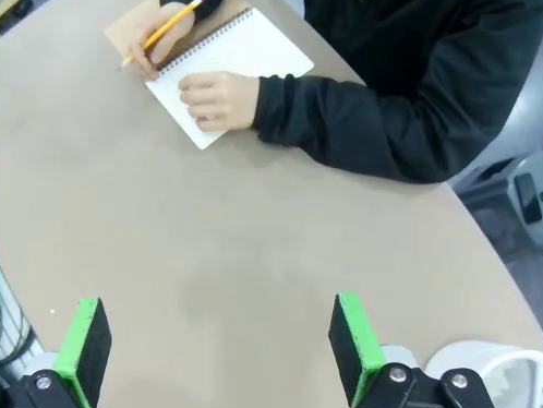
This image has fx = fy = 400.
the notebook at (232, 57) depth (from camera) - 558 millimeters.
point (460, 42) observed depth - 407 millimeters.
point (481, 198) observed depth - 1140 millimeters.
